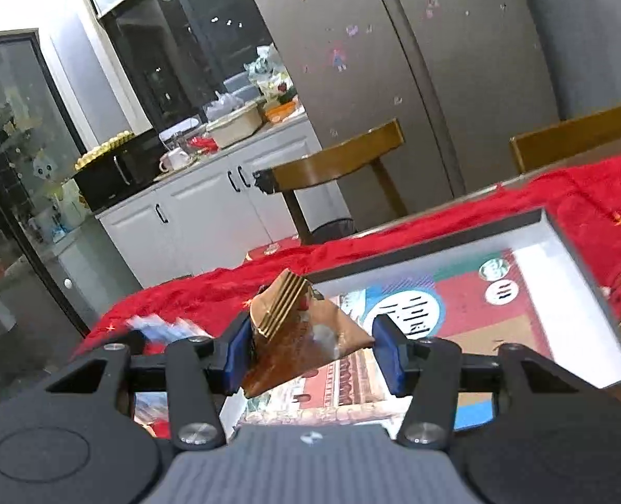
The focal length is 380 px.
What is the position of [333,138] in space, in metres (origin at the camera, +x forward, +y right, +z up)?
(1.335, 0.081, 0.403)

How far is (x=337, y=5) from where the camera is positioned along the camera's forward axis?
110.1 centimetres

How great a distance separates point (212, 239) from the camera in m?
1.995

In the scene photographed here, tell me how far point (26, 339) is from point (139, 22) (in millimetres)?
1922

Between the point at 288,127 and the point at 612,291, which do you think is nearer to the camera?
the point at 612,291

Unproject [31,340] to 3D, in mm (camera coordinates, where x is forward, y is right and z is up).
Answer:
(1562, -1414, -473)

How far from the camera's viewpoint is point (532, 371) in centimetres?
7.6

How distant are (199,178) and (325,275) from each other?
1564 millimetres

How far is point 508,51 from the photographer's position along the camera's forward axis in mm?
1108

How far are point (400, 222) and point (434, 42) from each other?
3.120 feet

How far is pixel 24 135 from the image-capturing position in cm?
170.8

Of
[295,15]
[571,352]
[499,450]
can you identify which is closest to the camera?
[499,450]

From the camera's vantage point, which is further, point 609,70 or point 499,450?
point 609,70

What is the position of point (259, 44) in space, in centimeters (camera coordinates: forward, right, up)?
(189.7, -28.2, 113.1)

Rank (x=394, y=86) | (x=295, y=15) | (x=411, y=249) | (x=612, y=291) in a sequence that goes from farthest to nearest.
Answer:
1. (x=394, y=86)
2. (x=295, y=15)
3. (x=411, y=249)
4. (x=612, y=291)

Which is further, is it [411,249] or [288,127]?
[288,127]

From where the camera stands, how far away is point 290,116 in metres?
1.740

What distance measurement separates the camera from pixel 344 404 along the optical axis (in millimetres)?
297

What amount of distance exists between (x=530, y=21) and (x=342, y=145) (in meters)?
0.874

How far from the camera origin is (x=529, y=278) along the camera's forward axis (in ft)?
1.018

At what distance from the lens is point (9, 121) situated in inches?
63.17

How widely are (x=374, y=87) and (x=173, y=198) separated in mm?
1172

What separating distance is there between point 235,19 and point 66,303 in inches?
70.60
